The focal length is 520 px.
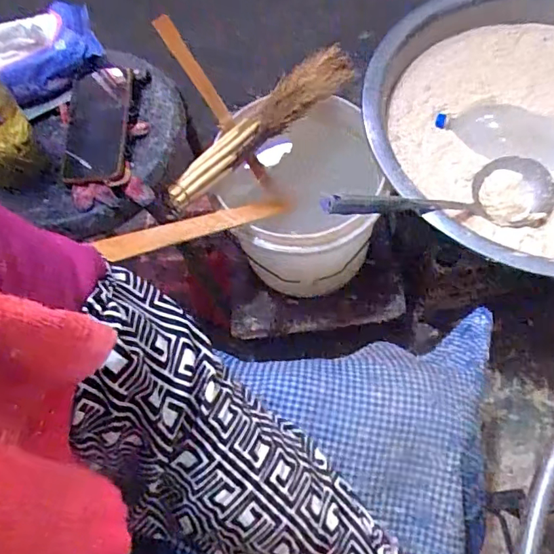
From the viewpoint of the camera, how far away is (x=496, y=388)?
3.084ft

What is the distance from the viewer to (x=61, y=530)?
0.667 ft

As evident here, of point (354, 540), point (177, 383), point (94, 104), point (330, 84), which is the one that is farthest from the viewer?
point (330, 84)

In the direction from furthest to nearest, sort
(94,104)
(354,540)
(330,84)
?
1. (330,84)
2. (94,104)
3. (354,540)

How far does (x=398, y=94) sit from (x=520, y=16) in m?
0.285

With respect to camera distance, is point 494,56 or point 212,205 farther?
point 494,56

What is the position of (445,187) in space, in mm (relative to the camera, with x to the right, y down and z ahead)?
(247, -131, 742)

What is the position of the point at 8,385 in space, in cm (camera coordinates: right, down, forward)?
(-10.3, 4.1, 21.1)

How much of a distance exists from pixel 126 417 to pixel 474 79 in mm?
751

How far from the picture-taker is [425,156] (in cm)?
77.4

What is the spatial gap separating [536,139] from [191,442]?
672 millimetres

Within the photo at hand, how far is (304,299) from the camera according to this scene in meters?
0.889

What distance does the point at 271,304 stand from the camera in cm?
89.6

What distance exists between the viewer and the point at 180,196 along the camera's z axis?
0.674 metres

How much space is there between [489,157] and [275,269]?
1.176 ft

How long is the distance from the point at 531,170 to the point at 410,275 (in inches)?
10.75

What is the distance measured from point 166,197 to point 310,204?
0.676 feet

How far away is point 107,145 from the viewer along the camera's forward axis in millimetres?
697

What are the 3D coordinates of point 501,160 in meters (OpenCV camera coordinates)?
(0.330, -0.171, 0.737)

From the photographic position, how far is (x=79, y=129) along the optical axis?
0.694 m

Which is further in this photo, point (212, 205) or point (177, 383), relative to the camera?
point (212, 205)

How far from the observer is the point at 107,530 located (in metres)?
0.218

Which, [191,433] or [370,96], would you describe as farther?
[370,96]
